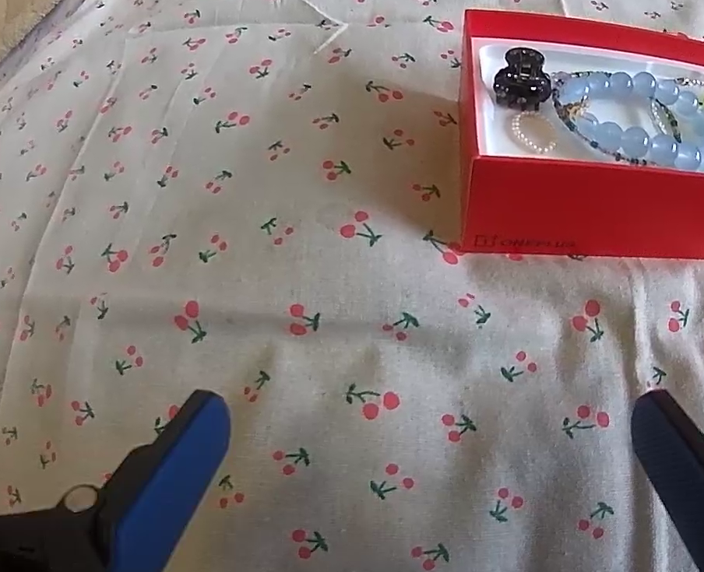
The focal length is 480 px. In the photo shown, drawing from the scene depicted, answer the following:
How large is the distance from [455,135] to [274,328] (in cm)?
12.4

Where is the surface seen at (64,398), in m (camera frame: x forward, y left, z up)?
(0.183, 0.131, -0.051)

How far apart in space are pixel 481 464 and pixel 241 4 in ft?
0.967

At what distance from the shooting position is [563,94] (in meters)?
0.171

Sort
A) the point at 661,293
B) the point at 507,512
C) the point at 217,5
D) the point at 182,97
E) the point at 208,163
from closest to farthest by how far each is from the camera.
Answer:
the point at 507,512, the point at 661,293, the point at 208,163, the point at 182,97, the point at 217,5

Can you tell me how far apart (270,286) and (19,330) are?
0.502 feet

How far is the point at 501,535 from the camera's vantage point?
0.463ft

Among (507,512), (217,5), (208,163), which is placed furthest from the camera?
(217,5)

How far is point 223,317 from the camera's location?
0.180m

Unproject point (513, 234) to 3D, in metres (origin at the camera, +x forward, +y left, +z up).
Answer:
(0.174, -0.061, 0.019)

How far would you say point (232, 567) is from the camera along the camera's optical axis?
0.474 ft

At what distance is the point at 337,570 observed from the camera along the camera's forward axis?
0.141 meters

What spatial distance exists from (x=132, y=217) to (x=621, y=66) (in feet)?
0.805

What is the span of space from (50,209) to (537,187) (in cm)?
25.7

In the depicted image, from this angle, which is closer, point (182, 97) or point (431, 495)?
point (431, 495)

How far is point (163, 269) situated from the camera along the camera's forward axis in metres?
0.198

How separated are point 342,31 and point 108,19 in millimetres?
247

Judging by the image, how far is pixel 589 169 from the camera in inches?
5.36

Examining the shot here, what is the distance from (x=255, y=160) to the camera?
21.4 centimetres

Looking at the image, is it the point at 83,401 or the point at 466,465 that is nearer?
the point at 466,465

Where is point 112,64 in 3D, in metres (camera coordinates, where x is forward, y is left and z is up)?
(0.283, 0.176, 0.151)

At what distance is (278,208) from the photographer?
194 millimetres

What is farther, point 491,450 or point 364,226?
point 364,226
